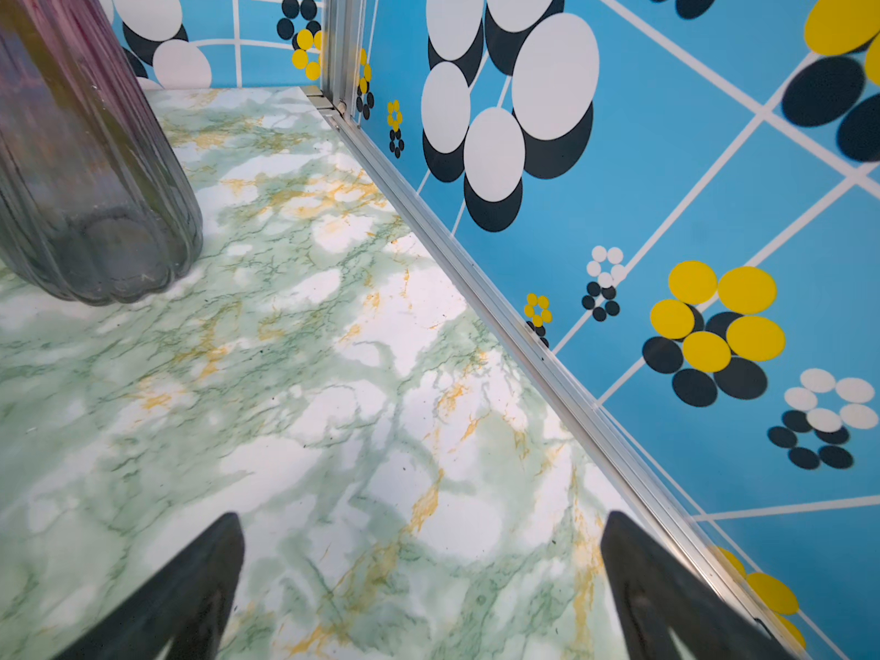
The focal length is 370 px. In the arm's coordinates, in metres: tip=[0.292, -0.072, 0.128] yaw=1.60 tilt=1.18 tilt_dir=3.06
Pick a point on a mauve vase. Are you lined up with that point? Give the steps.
Mauve vase: at (53, 171)
Going straight down, the gripper lands at: (357, 590)
Gap right in the picture ~ -0.174 m
Gap up in the picture ~ 0.143 m
Picture right, in the arm's axes = (cos(yaw), sin(yaw)) = (cos(1.60), sin(1.60)) = (-0.029, 1.000)
Picture up, in the arm's axes = (-sin(yaw), cos(yaw)) = (-1.000, -0.029)
Move = gap right * picture right + gap up * picture up = -0.174 * (-0.029, 1.000) + 0.143 * (-1.000, -0.029) = (-0.138, -0.178) m
New position = tip + move = (0.292, -0.072) + (-0.138, -0.178) = (0.154, -0.250) m
Distance to move = sqrt((-0.138)**2 + (-0.178)**2) = 0.225 m
Lined up (within 0.02 m)? 0.225 >= 0.02, so no
